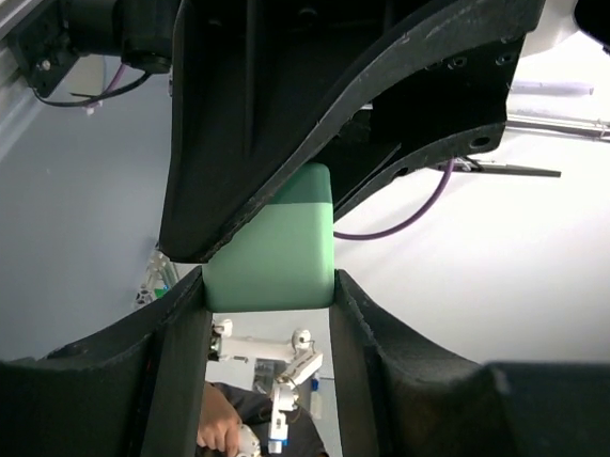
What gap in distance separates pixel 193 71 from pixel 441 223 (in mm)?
1110

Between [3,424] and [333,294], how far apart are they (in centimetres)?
9.3

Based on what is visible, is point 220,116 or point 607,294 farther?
point 607,294

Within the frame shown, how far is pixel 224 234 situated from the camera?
111 millimetres

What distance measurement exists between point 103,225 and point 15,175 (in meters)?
0.199

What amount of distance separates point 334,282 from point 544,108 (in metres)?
0.909

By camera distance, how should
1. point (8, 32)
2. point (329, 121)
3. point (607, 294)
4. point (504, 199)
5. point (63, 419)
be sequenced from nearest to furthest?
point (63, 419)
point (329, 121)
point (8, 32)
point (504, 199)
point (607, 294)

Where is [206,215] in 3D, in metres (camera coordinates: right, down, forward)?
(-0.026, -0.004, 0.111)

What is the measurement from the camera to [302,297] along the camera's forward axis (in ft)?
0.409

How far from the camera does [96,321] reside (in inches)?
23.93

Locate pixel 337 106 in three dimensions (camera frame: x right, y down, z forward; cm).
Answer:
(0.8, -3.1, 10.5)

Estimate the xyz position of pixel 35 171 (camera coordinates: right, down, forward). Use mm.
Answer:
(-288, -61, 433)

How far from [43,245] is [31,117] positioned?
0.141m

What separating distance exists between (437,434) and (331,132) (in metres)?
0.081

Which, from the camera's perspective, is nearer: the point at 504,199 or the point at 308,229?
the point at 308,229

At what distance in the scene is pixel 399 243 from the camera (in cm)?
120.2

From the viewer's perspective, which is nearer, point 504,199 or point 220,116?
point 220,116

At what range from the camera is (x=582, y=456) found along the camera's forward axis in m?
0.030

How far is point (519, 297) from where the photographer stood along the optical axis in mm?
1264

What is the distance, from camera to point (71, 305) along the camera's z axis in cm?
53.3

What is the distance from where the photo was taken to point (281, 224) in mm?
123

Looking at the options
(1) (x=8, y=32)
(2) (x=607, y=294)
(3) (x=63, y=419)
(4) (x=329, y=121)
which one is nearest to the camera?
(3) (x=63, y=419)

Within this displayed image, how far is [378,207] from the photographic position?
3.425 feet
